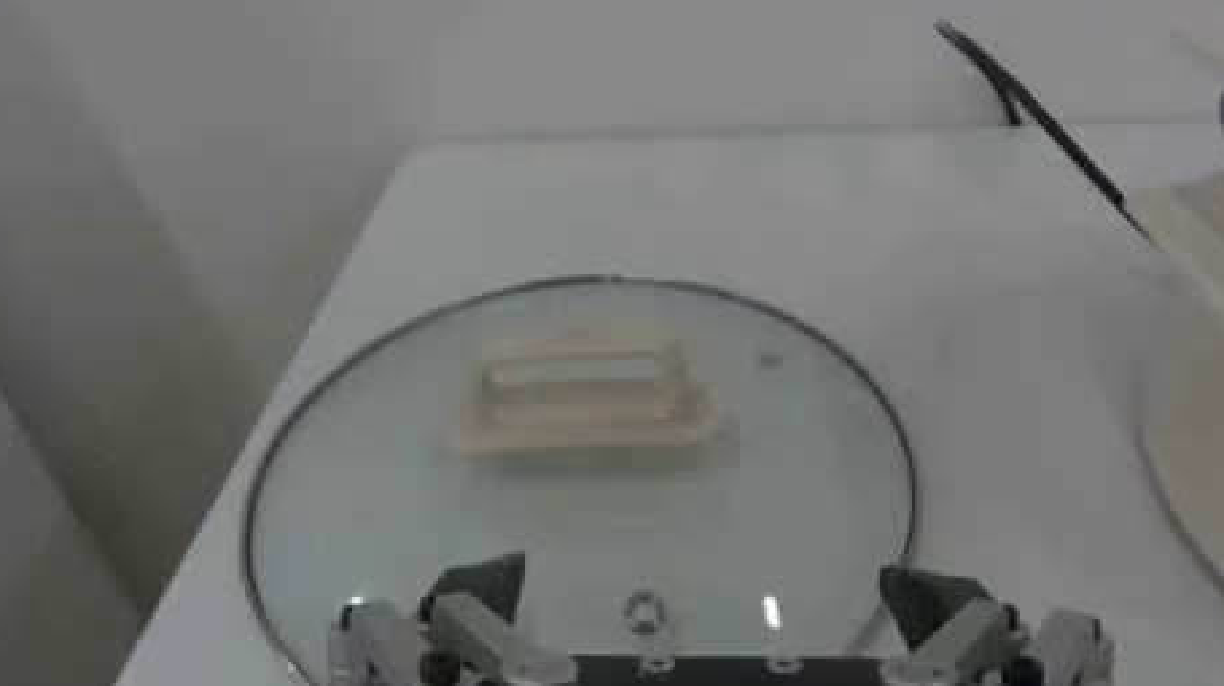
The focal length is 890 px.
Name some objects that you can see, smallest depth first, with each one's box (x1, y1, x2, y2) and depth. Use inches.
1. glass pot lid: [242, 277, 917, 683]; 14.4 in
2. black power cord: [936, 22, 1143, 234]; 25.1 in

